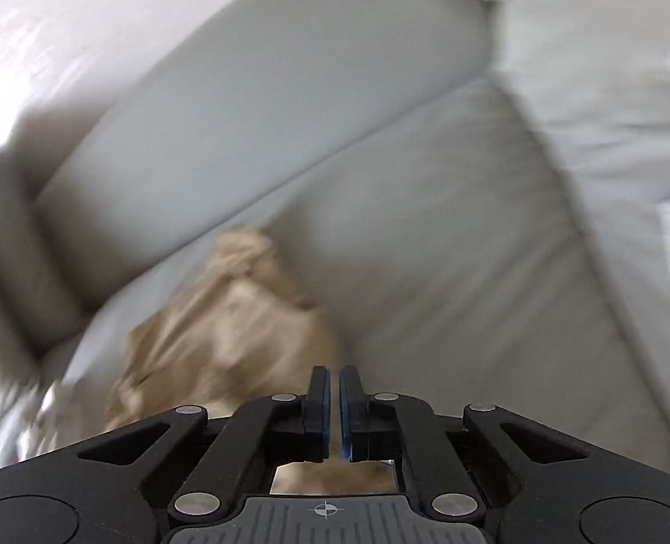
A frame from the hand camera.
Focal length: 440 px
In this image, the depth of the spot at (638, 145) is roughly 21 cm.
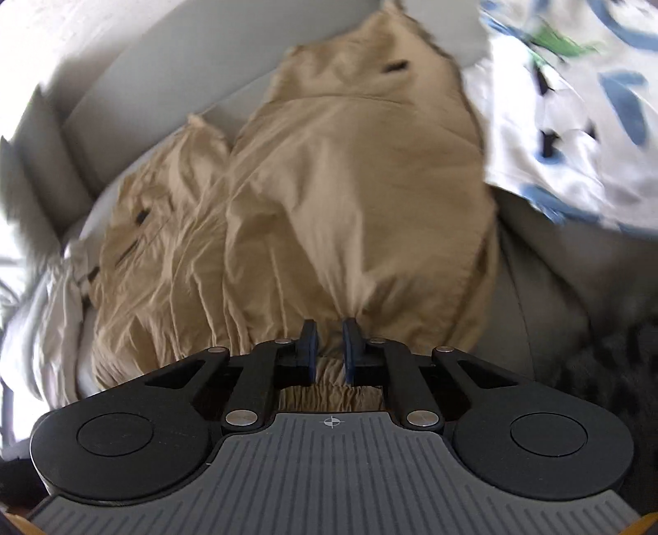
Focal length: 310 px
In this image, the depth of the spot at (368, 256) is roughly 15 cm.
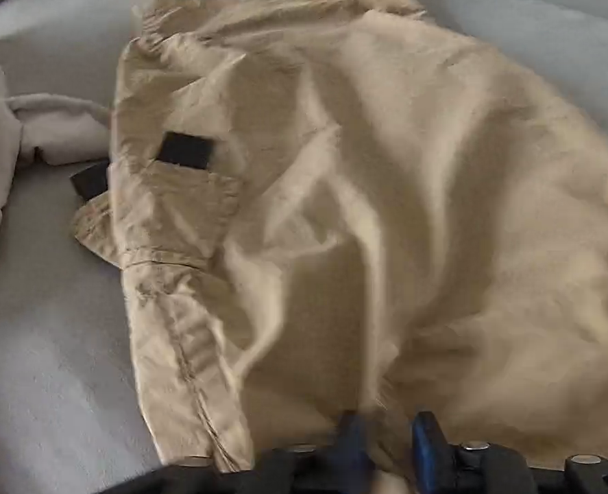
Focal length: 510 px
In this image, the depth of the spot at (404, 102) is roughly 29 cm.
